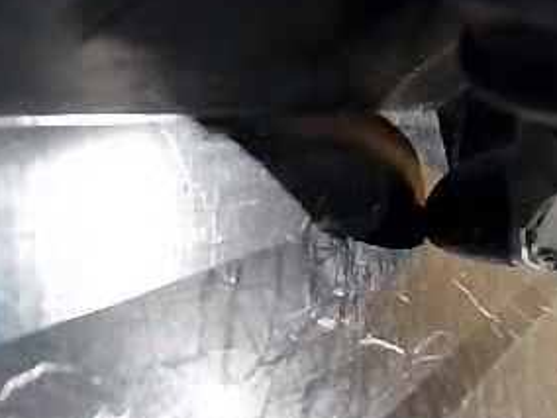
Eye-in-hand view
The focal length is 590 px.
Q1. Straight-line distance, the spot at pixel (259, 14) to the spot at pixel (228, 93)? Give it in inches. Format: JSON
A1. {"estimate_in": 0.6}

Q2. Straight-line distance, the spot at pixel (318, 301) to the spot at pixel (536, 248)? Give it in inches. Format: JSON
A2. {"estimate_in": 1.3}

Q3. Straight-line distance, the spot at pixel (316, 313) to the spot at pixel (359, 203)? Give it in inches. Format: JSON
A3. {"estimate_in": 0.9}

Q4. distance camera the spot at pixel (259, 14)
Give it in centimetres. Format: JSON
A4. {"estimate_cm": 8.7}

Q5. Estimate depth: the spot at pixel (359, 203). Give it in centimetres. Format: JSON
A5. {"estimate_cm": 10.4}

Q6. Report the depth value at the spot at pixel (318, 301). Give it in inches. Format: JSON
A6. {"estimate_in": 3.6}

